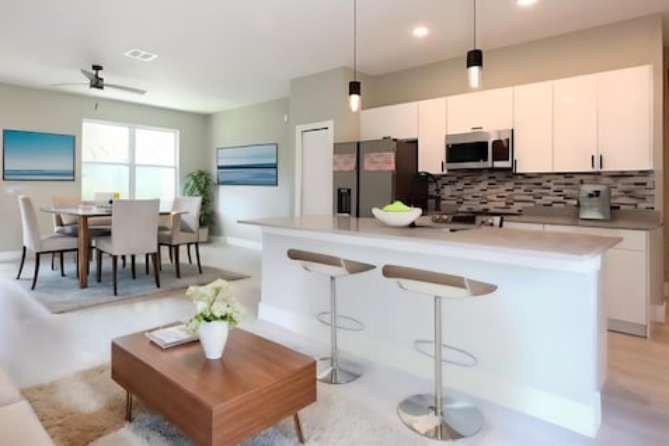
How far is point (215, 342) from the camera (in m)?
1.82
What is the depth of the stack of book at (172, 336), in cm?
205.3
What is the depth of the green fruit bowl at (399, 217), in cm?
262.5
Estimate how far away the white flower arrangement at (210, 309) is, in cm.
181.2
